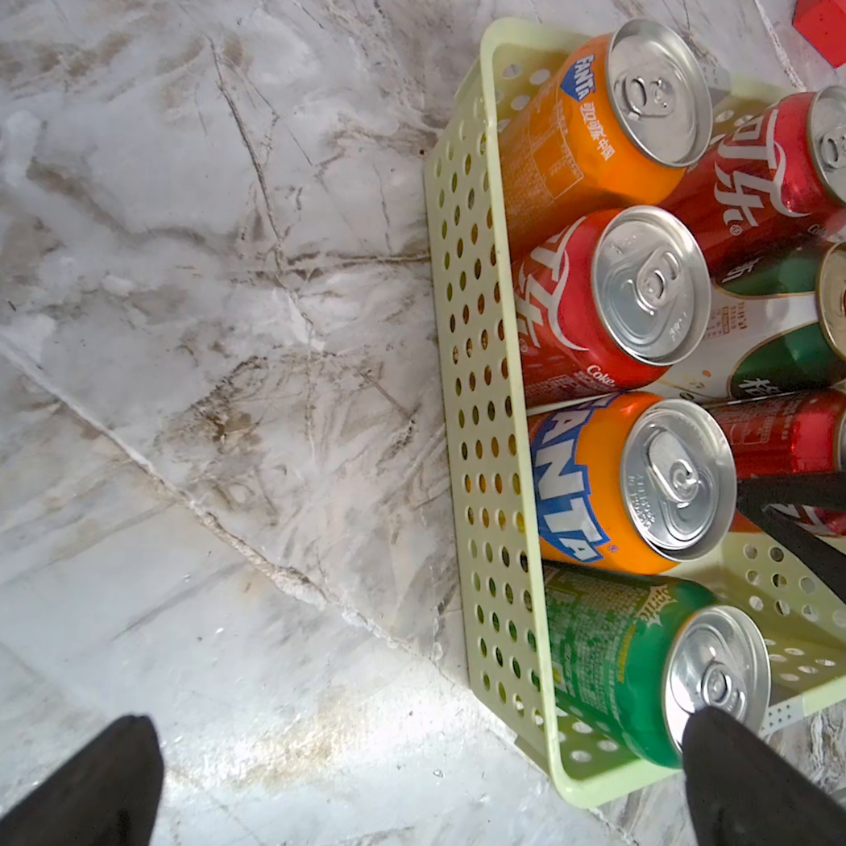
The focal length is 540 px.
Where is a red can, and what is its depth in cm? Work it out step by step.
Location: (791, 175)
Edge pixels: (743, 122), (808, 234)
Span in the image = √((808 - 743)² + (234 - 122)²) = 129 px
Real span ≈ 5.8 cm
Distance = focal length · real span / span in the image = 540 · 5.8 / 129 = 24.3 cm
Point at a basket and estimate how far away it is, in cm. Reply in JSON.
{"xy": [823, 648], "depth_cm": 29.9}
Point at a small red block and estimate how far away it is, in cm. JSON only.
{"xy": [834, 14], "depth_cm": 41.7}
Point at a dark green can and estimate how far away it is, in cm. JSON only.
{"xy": [657, 651], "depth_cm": 18.9}
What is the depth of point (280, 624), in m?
0.249
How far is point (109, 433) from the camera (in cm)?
22.8
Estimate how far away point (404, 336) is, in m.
0.284
